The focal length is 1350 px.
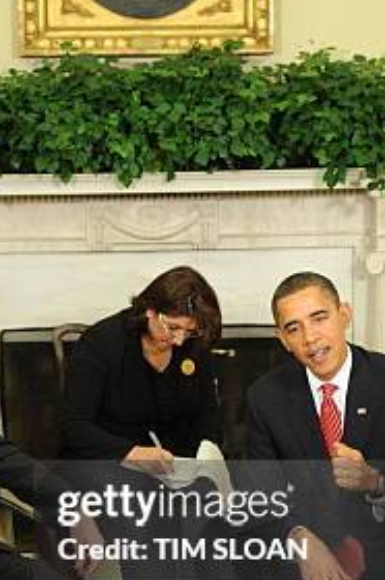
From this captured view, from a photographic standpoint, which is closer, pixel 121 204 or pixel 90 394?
pixel 90 394

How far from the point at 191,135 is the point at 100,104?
0.40 meters

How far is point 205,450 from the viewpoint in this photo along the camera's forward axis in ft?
13.5

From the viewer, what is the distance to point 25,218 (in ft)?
19.2

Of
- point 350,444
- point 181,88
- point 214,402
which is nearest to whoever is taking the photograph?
point 350,444

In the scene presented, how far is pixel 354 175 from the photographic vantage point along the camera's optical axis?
5.79 m

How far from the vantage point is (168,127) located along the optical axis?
18.3 feet

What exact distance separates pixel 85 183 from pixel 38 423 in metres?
1.04

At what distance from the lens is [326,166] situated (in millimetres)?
5692

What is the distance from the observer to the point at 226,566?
11.9 feet

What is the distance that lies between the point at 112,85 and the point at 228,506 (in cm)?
228

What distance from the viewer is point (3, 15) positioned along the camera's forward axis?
6.20m

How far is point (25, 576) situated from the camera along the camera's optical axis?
3572 millimetres

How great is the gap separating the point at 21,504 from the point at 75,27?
283cm

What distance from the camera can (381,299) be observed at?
19.5 feet

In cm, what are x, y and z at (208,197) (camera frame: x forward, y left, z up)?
(588, -7, 40)

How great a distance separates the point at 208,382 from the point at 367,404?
81 centimetres

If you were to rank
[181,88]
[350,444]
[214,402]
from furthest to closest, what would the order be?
[181,88], [214,402], [350,444]

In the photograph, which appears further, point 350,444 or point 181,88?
point 181,88

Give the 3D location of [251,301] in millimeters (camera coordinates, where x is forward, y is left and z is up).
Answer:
(5987, -260, -51)

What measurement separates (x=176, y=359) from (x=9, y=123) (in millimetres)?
1666

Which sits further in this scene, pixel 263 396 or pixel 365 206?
pixel 365 206

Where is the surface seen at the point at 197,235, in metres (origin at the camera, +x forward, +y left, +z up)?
(5.92, -0.02, 0.24)
